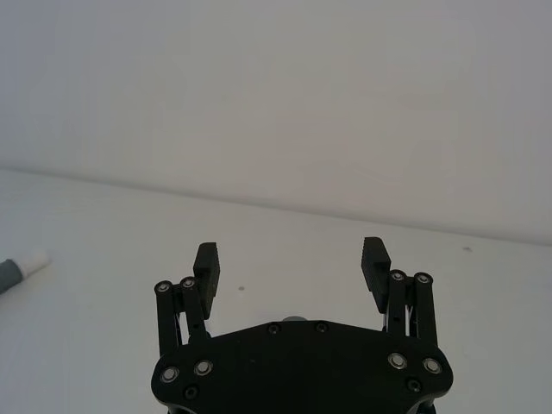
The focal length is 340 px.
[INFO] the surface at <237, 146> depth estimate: 55 cm
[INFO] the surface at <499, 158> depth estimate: 46 cm
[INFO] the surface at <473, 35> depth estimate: 40 cm
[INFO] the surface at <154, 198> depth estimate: 56 cm
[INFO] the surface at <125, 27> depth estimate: 50 cm
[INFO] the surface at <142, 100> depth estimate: 56 cm
